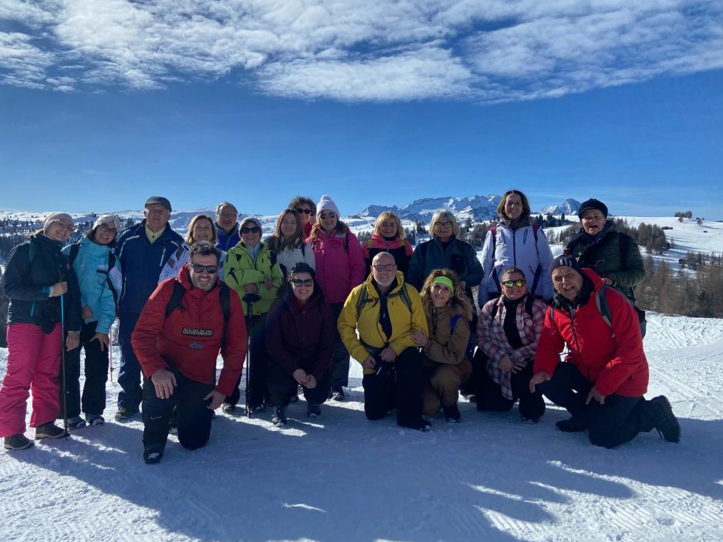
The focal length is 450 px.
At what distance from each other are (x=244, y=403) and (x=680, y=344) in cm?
1881

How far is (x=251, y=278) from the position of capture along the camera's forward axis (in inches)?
230

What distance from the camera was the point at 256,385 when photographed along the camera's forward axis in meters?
5.76

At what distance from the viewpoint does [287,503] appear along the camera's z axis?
3.62m

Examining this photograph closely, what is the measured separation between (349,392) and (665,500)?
4.13 m

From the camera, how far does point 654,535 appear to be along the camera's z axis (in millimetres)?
3173

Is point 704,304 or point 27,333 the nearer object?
point 27,333

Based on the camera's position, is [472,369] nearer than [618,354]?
No

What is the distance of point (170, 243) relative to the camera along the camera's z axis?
5583 millimetres

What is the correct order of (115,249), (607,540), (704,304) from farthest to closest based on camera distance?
(704,304) → (115,249) → (607,540)

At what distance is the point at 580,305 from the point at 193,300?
3.99 m

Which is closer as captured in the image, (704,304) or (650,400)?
(650,400)

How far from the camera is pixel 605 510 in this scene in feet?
11.4

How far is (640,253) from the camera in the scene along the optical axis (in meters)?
5.33

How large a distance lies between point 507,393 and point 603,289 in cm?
167

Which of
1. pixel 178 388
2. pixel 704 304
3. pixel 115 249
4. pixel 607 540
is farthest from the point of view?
pixel 704 304

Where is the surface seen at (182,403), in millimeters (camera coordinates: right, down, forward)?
(-1796, 1327, 4529)

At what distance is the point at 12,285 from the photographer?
470 cm

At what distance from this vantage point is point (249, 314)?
18.9 ft

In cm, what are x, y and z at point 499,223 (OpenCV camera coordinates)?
(190, -65, 623)

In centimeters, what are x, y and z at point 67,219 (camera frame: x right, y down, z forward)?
(-333, -58, 504)

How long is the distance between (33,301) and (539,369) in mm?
5503

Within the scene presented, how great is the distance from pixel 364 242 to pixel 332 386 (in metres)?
2.17
